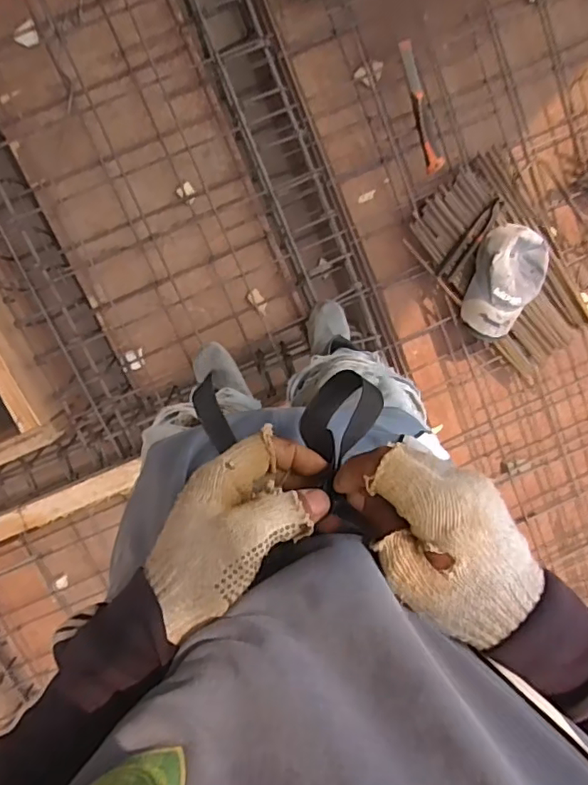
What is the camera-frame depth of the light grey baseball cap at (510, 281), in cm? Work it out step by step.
Edge pixels: (524, 225), (489, 339)
Physical size across the view ≈ 29.6 cm
Size in the image = √((524 − 489)² + (339 − 225)²) = 119 px
Focal length ≈ 560 px
Depth = focal length × physical size ÷ size in the image = 560 × 29.6 ÷ 119 = 139.3 cm
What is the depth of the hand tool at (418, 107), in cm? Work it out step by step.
Edge pixels: (404, 40), (438, 172)
Physical size across the view ≈ 32.7 cm
Size in the image = √((438 − 404)² + (172 − 40)²) = 136 px
Depth = focal length × physical size ÷ size in the image = 560 × 32.7 ÷ 136 = 134.6 cm
